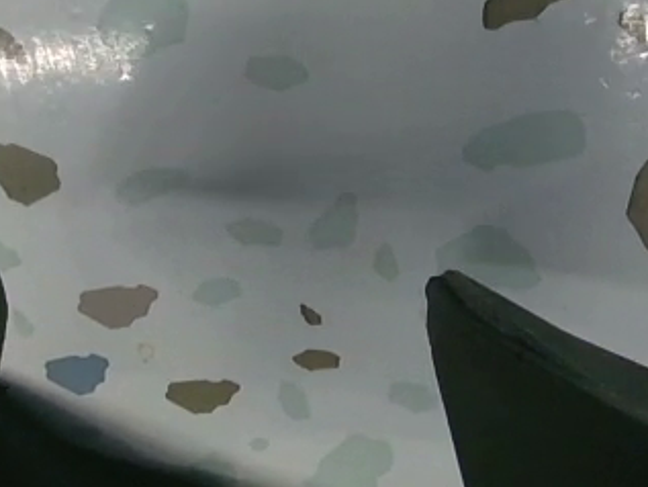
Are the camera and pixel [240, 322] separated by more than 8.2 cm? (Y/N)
Y.
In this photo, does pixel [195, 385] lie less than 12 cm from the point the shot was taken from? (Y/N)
N.
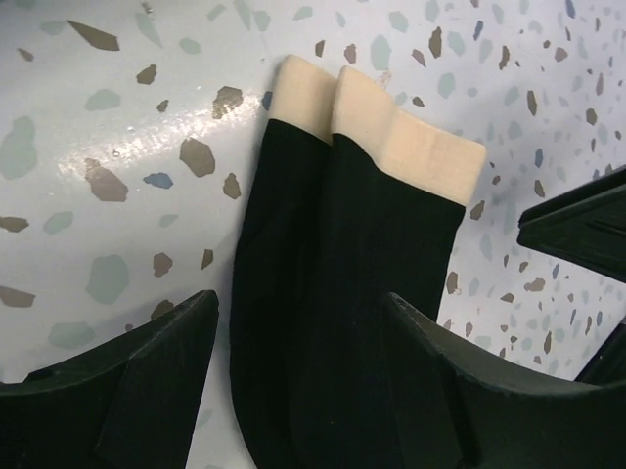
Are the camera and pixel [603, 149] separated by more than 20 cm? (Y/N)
Y.
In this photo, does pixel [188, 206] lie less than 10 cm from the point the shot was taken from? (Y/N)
N.
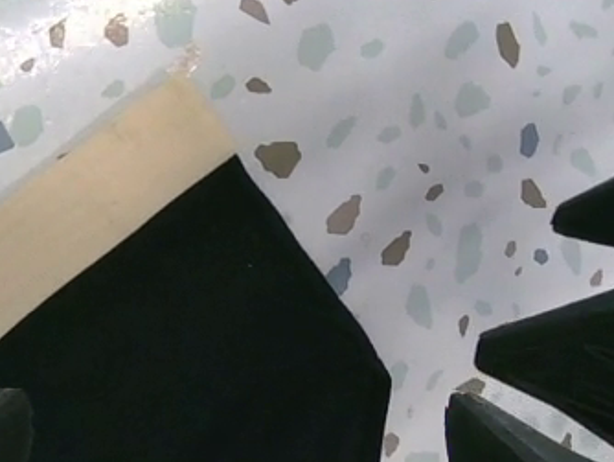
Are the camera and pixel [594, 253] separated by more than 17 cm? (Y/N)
Y.
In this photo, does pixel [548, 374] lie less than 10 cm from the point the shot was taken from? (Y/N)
N.
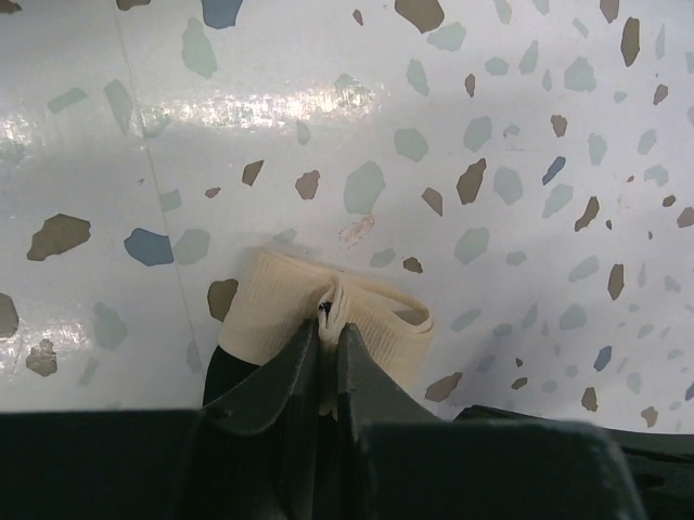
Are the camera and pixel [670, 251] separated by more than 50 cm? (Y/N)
N.
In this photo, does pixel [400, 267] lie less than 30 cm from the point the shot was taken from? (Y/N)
Y.
